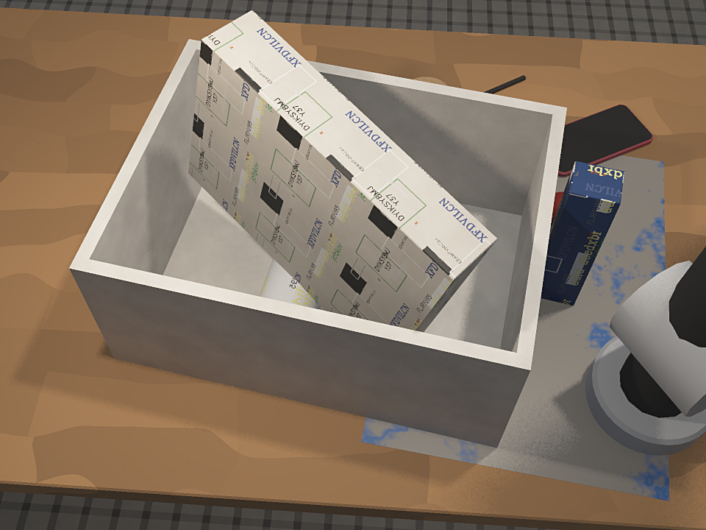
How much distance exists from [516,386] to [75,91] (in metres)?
0.701

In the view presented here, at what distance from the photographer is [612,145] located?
3.328 ft

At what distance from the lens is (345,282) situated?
0.760m

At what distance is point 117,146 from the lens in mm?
1015

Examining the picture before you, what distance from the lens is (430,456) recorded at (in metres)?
0.800

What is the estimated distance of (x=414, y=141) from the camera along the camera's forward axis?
0.900 m

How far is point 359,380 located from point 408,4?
1.862 metres

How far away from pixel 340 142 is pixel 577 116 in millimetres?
493

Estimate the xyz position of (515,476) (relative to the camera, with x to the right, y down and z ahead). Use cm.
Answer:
(15.6, 20.3, 79.0)

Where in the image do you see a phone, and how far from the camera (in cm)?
(601, 138), 102.1 cm

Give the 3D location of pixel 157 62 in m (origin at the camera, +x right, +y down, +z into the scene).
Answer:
(-0.261, -0.270, 1.097)

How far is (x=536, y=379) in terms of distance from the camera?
846mm

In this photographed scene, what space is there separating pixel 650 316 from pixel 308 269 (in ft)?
1.032

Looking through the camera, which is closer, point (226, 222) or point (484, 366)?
point (484, 366)

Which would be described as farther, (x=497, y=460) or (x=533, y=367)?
(x=533, y=367)

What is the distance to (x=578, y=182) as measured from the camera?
757 mm

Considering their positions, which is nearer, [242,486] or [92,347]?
[242,486]

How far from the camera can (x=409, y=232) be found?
644mm
